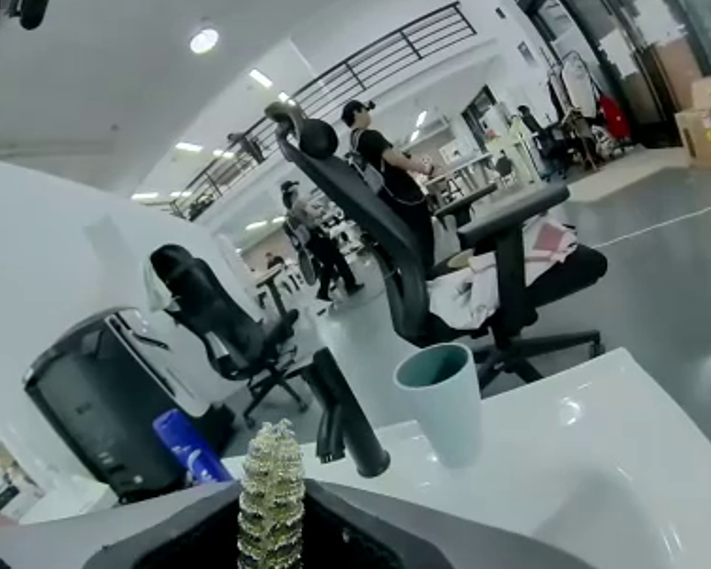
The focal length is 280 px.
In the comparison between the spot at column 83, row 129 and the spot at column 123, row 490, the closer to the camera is the spot at column 123, row 490.
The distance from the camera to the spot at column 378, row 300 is 2.73 m.
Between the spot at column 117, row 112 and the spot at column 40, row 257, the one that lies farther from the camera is the spot at column 117, row 112.
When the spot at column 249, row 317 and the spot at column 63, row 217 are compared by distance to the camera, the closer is the spot at column 249, row 317.
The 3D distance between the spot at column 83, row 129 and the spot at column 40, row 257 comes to 4.21 m.
